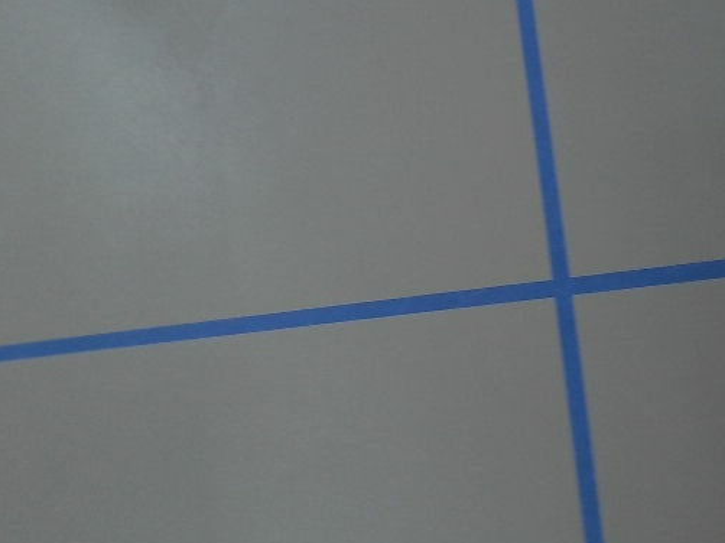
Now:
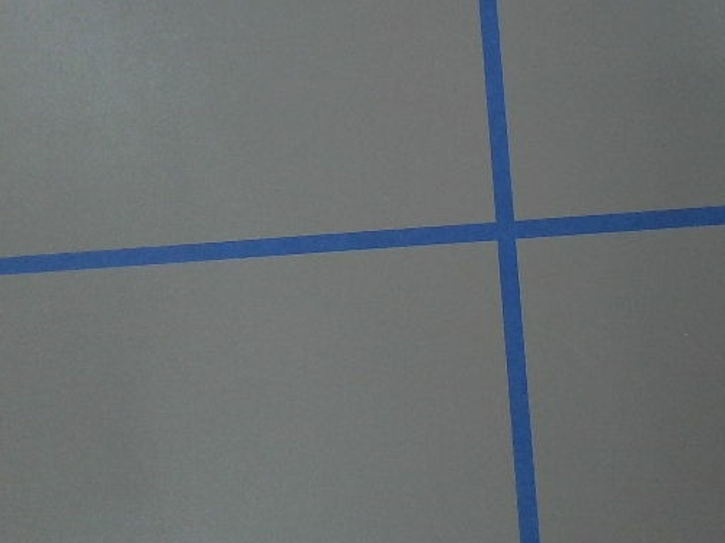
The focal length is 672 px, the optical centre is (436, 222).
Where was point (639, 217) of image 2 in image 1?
[689, 269]
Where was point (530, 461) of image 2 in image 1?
[599, 510]
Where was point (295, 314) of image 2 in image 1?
[367, 375]
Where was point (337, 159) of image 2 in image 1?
[398, 228]
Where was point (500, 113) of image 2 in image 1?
[549, 177]
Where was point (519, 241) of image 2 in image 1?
[575, 297]
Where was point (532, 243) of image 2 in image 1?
[587, 298]
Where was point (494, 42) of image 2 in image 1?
[539, 111]
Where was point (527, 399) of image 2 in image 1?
[592, 449]
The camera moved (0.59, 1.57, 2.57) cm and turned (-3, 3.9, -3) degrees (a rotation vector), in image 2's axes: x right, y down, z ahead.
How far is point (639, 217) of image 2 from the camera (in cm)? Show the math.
Same point in image 1: (689, 269)
Lens distortion: small
With the camera's turn undone = (689, 269) rotated by (3, -3.9, 3) degrees = (636, 245)
Shift in y = 245 - 217 = 28 px
Pixels from centre = 245 - 222 = 23 px
Depth = (focal length * move down - pixels from centre * move ahead) / shift = (672 * 1.57 - 23 * 2.57) / 28 = (1055.04 - 59.11) / 28 = 995.93 / 28 = 35.6 cm
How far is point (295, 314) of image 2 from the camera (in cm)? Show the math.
Same point in image 1: (367, 375)
Lens distortion: small
With the camera's turn undone = (367, 375) rotated by (3, -3.9, 3) degrees = (314, 335)
Shift in y = 335 - 314 = 21 px
Pixels from centre = 335 - 222 = 113 px
Depth = (focal length * move down - pixels from centre * move ahead) / shift = (672 * 1.57 - 113 * 2.57) / 21 = (1055.04 - 290.41) / 21 = 764.63 / 21 = 36.4 cm
